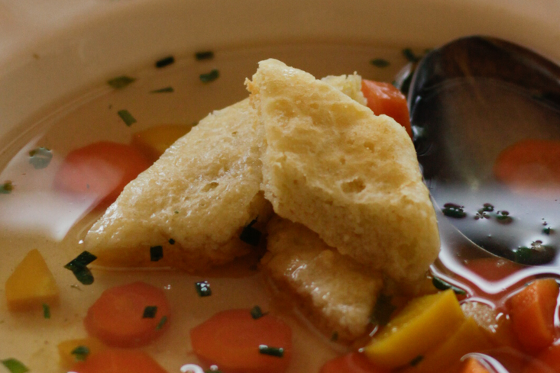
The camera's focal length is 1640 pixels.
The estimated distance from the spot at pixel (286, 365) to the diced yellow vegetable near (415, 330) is 1 in.
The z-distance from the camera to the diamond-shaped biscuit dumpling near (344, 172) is 13 in.
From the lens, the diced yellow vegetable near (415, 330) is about 13 in away.
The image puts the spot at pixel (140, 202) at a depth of 14 in.
